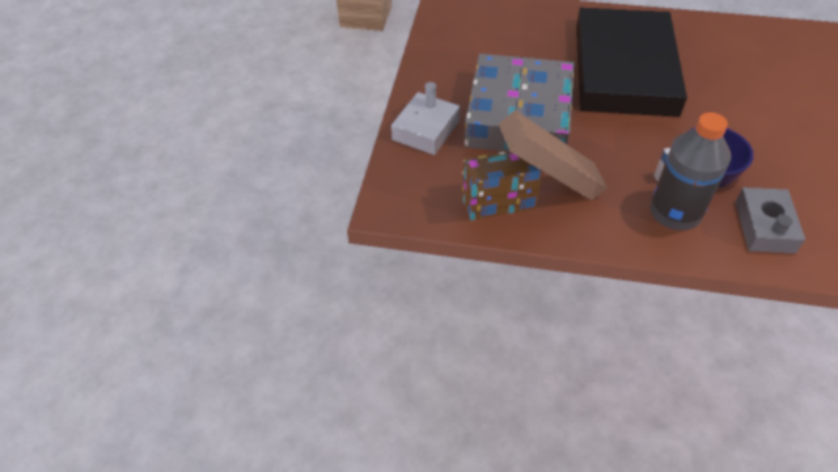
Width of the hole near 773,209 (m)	0.028m
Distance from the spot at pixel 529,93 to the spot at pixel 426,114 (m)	0.147m
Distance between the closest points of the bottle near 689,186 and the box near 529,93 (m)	0.128m
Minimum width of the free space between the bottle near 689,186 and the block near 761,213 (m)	0.044m
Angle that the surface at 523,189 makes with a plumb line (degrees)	0 deg
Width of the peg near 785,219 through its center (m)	0.017m
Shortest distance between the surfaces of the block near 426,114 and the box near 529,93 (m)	0.015m
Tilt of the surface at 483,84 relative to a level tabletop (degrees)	0 deg
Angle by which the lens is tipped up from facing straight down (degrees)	39 deg
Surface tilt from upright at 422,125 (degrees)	90 deg
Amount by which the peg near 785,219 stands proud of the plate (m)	0.017m
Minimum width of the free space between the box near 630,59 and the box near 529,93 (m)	0.014m
